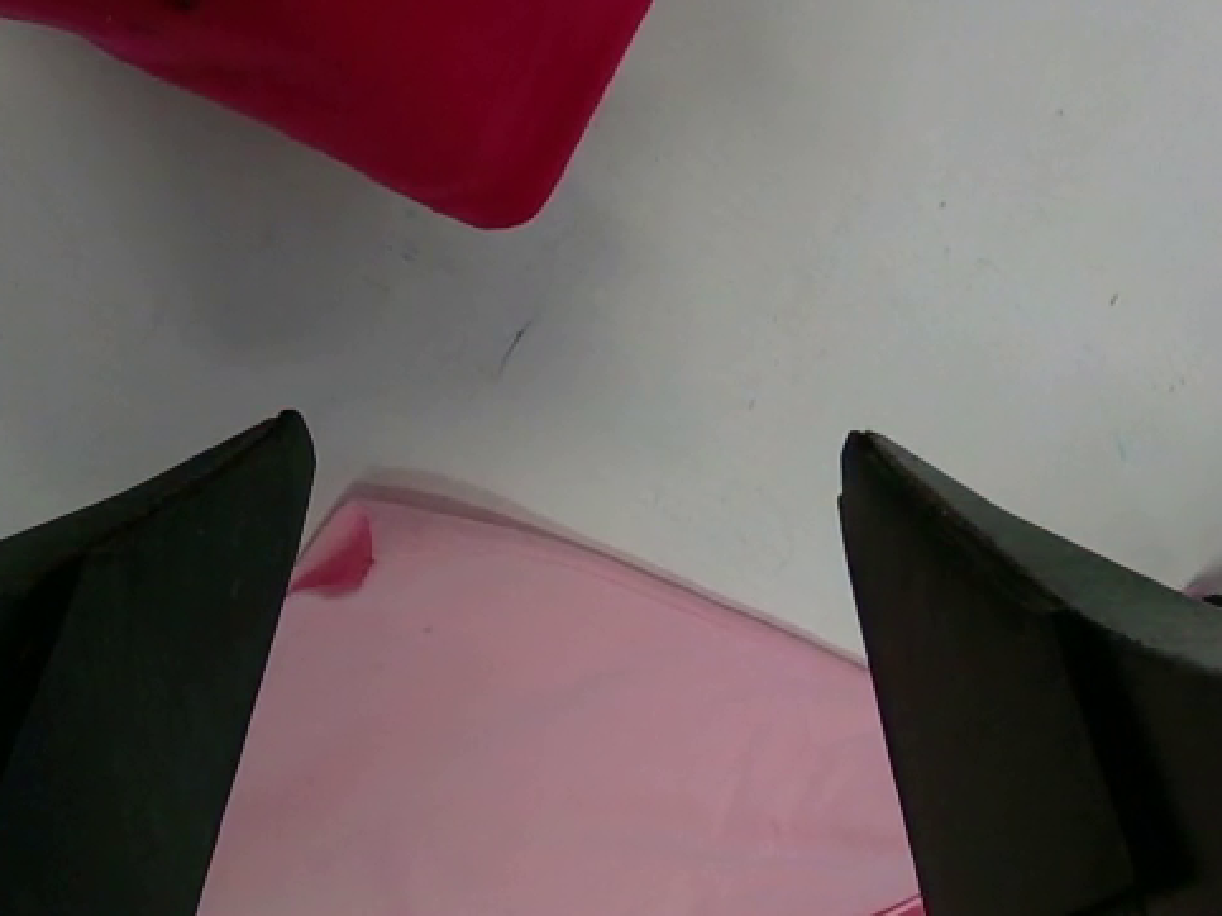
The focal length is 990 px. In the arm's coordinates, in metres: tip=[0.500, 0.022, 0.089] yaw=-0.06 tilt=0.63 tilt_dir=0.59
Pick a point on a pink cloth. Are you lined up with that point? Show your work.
Pink cloth: at (517, 735)
Going straight down, the gripper lands at: (406, 260)
Error right in the picture: about 0.021 m
Error up in the picture: about -0.168 m
Picture right, in the arm's axes = (cos(yaw), sin(yaw)) = (cos(-0.06), sin(-0.06)) = (0.998, -0.060)
Picture up, in the arm's axes = (-sin(yaw), cos(yaw)) = (0.060, 0.998)
Move = error right * picture right + error up * picture up = 0.021 * (0.998, -0.060) + (-0.168) * (0.060, 0.998) = (0.011, -0.169) m
Target = tip + move = (0.500, 0.022) + (0.011, -0.169) = (0.511, -0.147) m
Length of the move = sqrt(0.011^2 + (-0.169)^2) = 0.169 m
Lined up (within 0.02 m)? 0.169 >= 0.02, so no
